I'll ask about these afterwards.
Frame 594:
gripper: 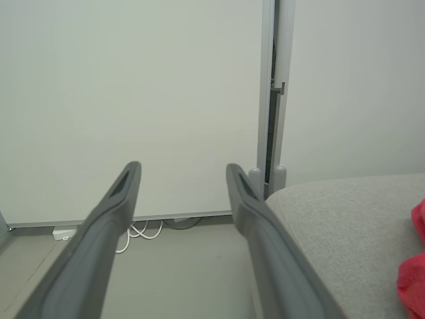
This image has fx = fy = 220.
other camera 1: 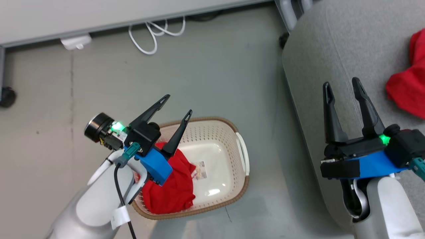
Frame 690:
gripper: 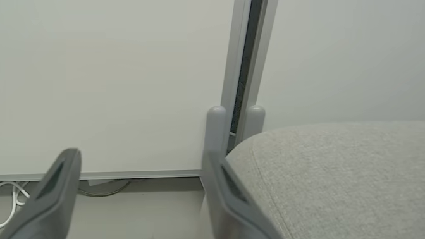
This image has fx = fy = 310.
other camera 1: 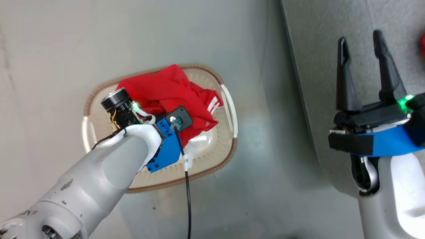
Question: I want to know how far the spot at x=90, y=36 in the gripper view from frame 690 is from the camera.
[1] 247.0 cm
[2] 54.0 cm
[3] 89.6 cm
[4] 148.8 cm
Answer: 2

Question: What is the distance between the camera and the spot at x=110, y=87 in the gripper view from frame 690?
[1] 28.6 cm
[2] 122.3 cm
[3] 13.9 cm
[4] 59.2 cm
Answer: 4

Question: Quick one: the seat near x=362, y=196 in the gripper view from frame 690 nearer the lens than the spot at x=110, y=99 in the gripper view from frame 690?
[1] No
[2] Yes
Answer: 2

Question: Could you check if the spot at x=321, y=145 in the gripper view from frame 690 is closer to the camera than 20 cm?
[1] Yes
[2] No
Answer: 2

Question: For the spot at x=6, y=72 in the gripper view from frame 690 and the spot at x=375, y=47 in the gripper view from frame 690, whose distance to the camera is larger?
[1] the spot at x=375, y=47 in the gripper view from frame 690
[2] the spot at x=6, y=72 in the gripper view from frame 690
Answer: 1

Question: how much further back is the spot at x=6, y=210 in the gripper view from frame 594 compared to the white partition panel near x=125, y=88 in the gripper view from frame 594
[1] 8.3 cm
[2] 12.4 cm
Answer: 2

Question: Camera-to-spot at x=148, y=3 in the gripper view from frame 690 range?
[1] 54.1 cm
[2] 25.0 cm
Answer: 1

